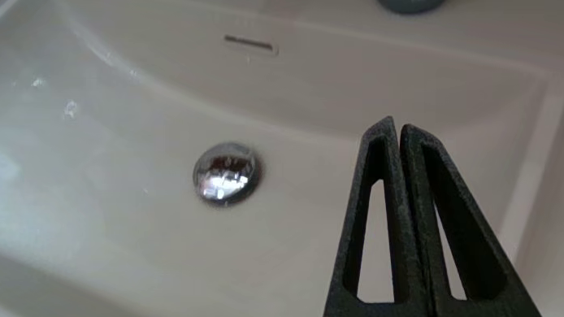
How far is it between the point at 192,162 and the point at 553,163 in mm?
361

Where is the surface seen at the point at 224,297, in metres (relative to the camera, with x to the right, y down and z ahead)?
(-0.049, 0.122, 0.465)

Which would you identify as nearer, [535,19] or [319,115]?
[535,19]

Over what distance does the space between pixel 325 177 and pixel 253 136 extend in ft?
0.341

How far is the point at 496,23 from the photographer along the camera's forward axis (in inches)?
15.46

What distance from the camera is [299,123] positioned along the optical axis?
53.8 centimetres

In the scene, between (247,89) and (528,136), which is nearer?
(528,136)

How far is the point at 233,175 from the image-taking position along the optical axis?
531 mm

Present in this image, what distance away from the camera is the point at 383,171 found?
0.113m

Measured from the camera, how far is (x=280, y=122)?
21.75 inches

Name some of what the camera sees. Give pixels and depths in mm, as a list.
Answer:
- chrome drain plug (227, 172): 535 mm
- sink basin (86, 109): 647 mm

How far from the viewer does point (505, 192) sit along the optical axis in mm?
335

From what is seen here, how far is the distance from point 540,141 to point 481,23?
11.9 centimetres

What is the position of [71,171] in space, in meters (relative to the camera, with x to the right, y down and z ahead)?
(-0.223, 0.015, 0.596)

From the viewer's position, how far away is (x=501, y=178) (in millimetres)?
355

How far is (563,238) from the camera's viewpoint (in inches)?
13.44

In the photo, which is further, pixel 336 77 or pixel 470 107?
pixel 336 77

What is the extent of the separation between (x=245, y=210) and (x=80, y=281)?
0.537 feet
